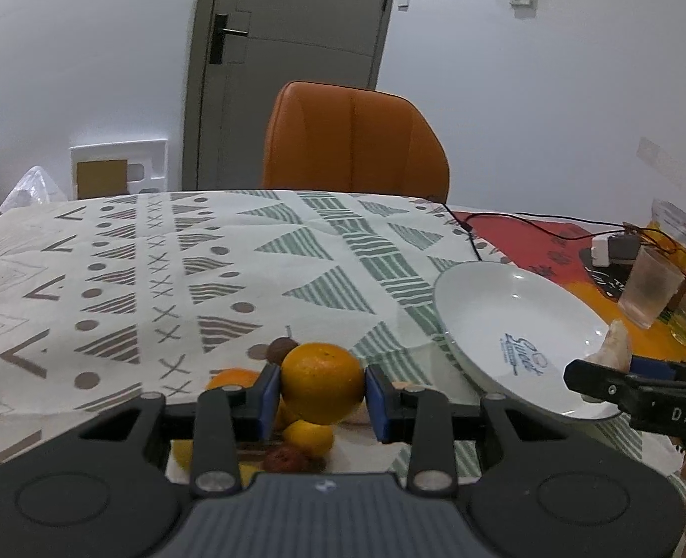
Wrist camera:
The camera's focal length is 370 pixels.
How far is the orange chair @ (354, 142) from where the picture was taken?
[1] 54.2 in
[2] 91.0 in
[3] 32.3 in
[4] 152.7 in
3
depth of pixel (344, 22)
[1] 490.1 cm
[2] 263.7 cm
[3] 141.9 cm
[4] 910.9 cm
3
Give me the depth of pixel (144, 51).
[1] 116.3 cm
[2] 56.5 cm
1
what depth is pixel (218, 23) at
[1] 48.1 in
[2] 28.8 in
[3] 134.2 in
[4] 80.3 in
1
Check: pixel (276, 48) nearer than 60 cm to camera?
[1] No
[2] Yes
1
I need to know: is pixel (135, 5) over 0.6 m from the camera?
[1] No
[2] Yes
2
